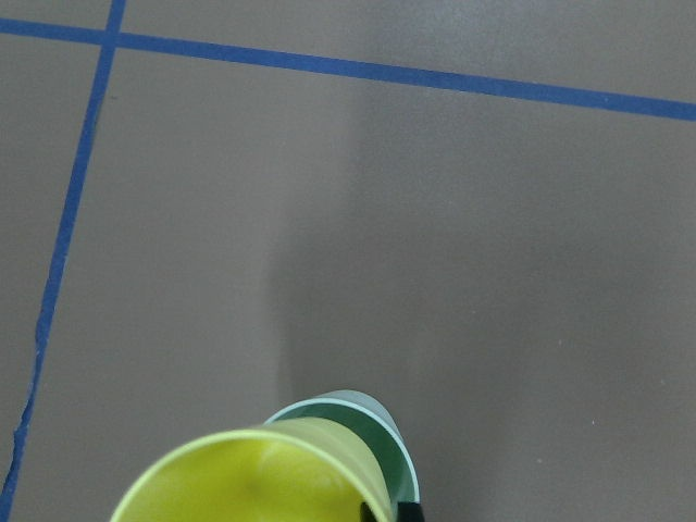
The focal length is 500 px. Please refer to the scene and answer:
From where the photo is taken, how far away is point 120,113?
0.32 m

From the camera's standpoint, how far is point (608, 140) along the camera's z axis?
0.29 m

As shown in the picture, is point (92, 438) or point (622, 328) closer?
point (622, 328)

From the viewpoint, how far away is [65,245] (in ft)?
1.05

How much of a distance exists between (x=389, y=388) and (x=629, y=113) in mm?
210

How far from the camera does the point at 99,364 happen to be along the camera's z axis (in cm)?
31.1

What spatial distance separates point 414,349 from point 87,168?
0.24m

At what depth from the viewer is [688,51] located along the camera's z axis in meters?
0.29

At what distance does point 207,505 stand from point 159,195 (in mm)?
198

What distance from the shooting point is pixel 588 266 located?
28.3 cm

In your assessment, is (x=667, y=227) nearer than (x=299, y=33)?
Yes

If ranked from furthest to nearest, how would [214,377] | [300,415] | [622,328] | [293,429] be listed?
[214,377]
[622,328]
[300,415]
[293,429]

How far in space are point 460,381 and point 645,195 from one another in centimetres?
14.8

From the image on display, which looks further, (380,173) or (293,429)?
(380,173)

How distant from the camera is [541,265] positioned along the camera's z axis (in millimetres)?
286

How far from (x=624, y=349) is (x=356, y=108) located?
0.21 metres

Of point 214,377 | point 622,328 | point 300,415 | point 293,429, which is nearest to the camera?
point 293,429

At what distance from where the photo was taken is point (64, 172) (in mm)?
323

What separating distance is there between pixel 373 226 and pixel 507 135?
95 mm

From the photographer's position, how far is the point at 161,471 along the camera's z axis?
160 mm

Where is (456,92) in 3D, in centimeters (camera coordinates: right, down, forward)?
(6.4, -9.9, 29.9)

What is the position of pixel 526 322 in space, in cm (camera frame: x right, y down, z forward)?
(10.1, 3.6, 28.5)

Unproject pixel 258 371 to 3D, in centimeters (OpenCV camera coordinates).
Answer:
(-5.4, 6.7, 29.9)
